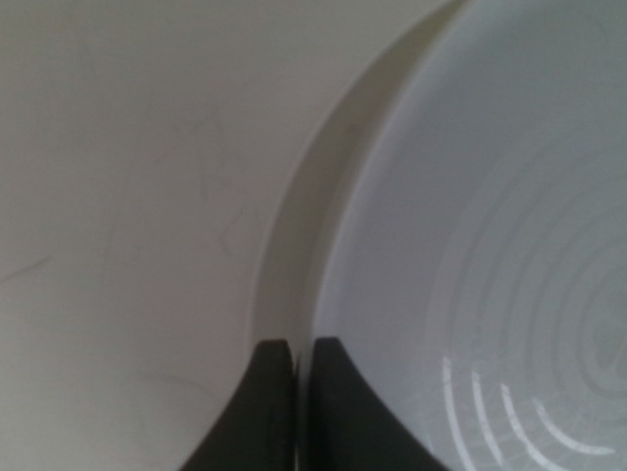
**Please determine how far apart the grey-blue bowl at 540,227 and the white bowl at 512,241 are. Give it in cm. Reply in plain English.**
Roughly 0.7 cm.

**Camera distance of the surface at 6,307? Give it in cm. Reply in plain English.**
13.6 cm, roughly.

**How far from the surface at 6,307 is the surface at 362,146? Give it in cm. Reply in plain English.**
It comes to 8.4 cm.

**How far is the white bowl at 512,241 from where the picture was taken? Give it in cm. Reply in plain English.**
It's 13.8 cm away.

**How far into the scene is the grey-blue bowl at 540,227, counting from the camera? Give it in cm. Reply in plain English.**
It's about 14.0 cm away.

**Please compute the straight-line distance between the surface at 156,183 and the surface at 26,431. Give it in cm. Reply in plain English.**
approx 6.2 cm

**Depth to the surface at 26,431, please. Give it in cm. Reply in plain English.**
The camera is 14.1 cm from the surface at 26,431.

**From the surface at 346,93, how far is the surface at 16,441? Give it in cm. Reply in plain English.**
About 11.0 cm apart.

